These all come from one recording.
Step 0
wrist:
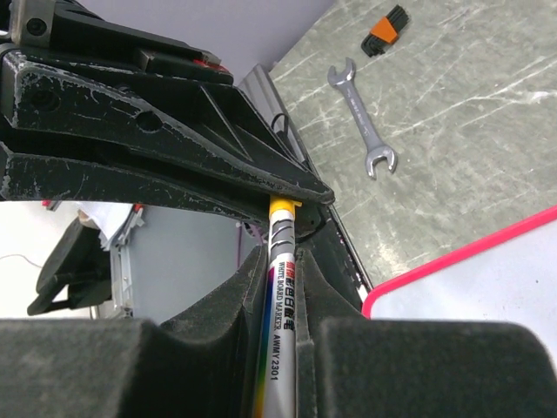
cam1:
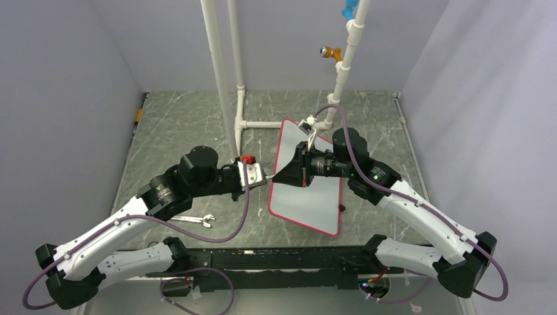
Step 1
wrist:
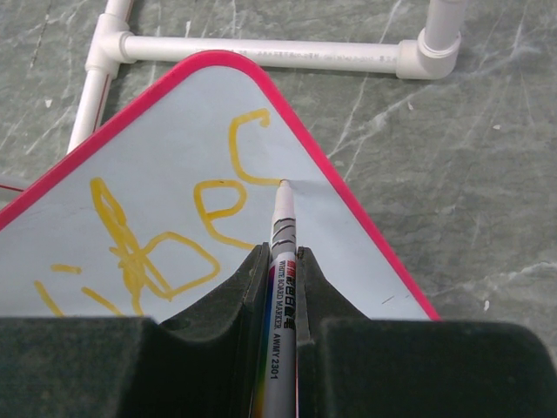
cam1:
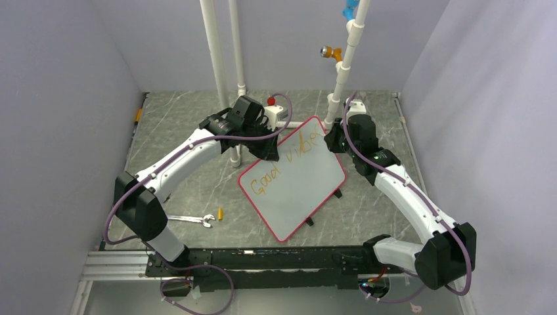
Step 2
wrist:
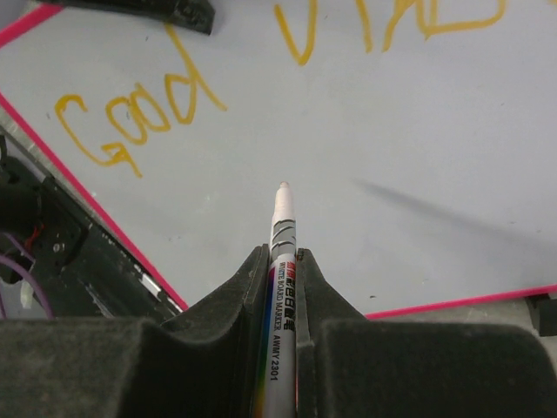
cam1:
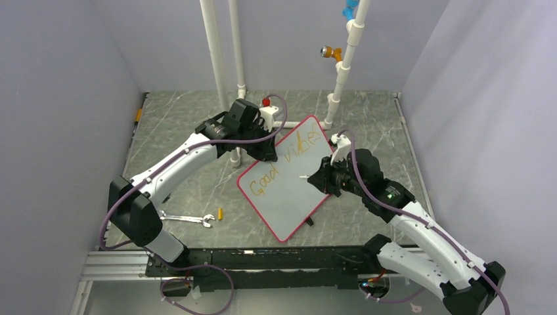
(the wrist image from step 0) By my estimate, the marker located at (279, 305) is 108 mm from the camera.
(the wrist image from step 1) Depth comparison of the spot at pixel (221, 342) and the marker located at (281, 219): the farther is the marker located at (281, 219).
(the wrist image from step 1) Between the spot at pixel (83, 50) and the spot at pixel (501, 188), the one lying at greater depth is the spot at pixel (83, 50).
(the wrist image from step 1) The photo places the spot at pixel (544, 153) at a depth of 304 mm.
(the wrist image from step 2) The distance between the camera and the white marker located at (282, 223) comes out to 147 mm.
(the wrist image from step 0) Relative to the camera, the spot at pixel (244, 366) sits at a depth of 83 mm.
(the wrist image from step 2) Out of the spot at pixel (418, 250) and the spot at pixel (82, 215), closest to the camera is the spot at pixel (418, 250).
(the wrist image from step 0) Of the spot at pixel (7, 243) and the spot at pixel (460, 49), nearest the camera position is the spot at pixel (460, 49).
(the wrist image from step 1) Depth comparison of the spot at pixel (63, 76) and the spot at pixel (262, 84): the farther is the spot at pixel (63, 76).
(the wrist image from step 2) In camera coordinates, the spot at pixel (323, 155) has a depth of 227 mm.
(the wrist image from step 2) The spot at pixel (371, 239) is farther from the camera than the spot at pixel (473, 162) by 47 mm.
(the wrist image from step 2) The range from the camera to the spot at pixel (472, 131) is 202 mm.
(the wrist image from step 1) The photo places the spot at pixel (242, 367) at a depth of 79 mm.
